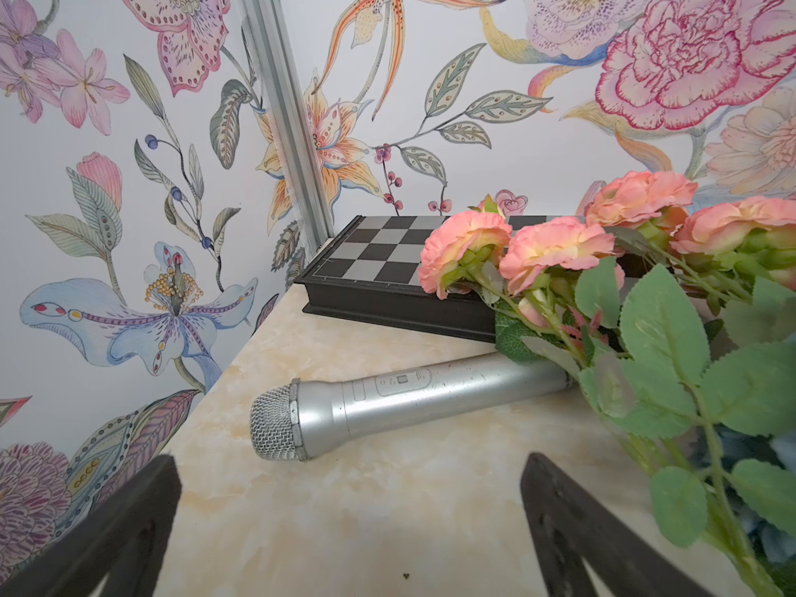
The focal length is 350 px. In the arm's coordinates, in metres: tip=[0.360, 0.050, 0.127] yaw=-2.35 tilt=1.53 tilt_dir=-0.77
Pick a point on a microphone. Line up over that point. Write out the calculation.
Microphone: pixel (396, 400)
Spot straight below the gripper: below the picture
Gap right in the picture: about 0.012 m
Gap up in the picture: about 0.103 m
Picture right, in the arm's axes = (cos(yaw), sin(yaw)) = (cos(-2.35), sin(-2.35)) = (-0.703, -0.711)
Picture up, in the arm's axes = (-sin(yaw), cos(yaw)) = (0.711, -0.703)
Move = gap right * picture right + gap up * picture up = 0.012 * (-0.703, -0.711) + 0.103 * (0.711, -0.703) = (0.065, -0.081) m
Goal = tip + move = (0.360, 0.050) + (0.065, -0.081) = (0.425, -0.031) m
Distance to move = sqrt(0.065^2 + (-0.081)^2) = 0.104 m
Lined up before the move (within 0.02 m)? 0.104 >= 0.02, so no
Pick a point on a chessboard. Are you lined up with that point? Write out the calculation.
Chessboard: pixel (376, 253)
Spot straight below the gripper: below the picture
Gap right in the picture: about 0.011 m
Gap up in the picture: about 0.289 m
Picture right, in the arm's axes = (cos(yaw), sin(yaw)) = (cos(-2.35), sin(-2.35)) = (-0.703, -0.711)
Picture up, in the arm's axes = (-sin(yaw), cos(yaw)) = (0.711, -0.703)
Move = gap right * picture right + gap up * picture up = 0.011 * (-0.703, -0.711) + 0.289 * (0.711, -0.703) = (0.198, -0.211) m
Goal = tip + move = (0.360, 0.050) + (0.198, -0.211) = (0.558, -0.161) m
Distance to move = sqrt(0.198^2 + (-0.211)^2) = 0.289 m
Lined up (within 0.02 m)? 0.289 >= 0.02, so no
